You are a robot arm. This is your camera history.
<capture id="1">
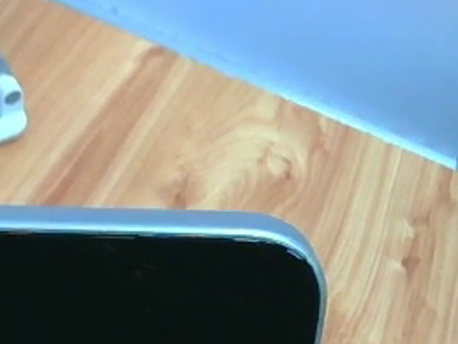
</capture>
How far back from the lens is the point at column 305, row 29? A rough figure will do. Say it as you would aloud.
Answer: Twenty inches
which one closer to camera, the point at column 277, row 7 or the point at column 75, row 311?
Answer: The point at column 75, row 311
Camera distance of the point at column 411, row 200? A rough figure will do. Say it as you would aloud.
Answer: Seventeen inches
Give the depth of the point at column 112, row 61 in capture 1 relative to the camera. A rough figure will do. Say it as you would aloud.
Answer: Seventeen inches
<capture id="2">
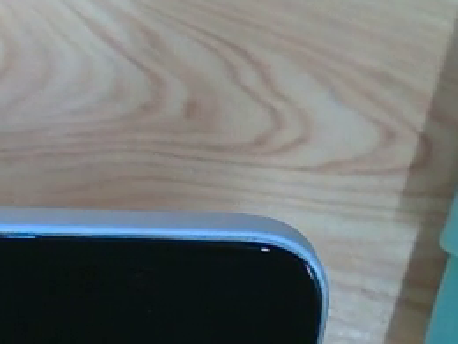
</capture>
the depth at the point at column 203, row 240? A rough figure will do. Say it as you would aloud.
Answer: Four inches
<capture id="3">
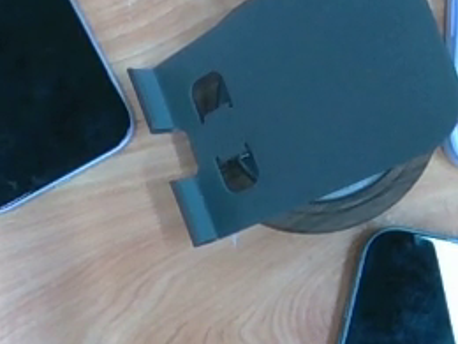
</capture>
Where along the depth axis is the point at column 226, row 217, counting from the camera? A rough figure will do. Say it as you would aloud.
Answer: Eleven inches
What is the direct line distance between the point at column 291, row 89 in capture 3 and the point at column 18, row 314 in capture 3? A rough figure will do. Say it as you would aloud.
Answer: Five inches
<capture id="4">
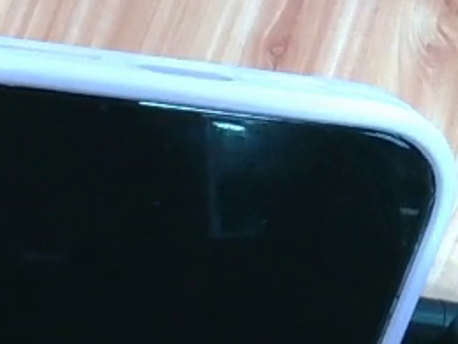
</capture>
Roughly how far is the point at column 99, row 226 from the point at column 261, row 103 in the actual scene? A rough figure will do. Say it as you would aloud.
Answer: One inch
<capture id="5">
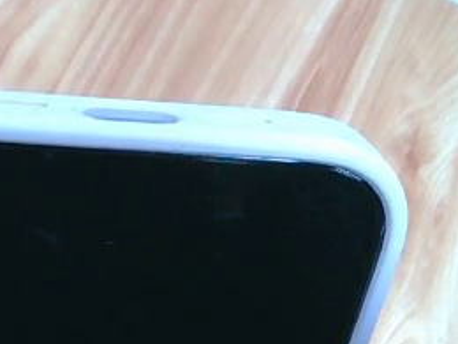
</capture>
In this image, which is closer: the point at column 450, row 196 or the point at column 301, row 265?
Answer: The point at column 301, row 265
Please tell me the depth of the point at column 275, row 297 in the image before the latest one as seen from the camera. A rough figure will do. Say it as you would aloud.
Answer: Four inches
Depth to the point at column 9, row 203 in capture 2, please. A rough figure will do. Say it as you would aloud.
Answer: Seven inches
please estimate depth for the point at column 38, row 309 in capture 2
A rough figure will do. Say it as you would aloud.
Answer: Four inches
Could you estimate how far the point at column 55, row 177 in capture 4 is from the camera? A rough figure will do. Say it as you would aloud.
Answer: Three inches
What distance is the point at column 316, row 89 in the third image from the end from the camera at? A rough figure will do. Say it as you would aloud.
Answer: Ten inches
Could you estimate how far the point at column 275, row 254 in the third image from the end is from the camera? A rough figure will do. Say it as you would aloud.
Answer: Twelve inches
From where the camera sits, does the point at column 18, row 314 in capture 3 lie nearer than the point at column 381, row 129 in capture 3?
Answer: No
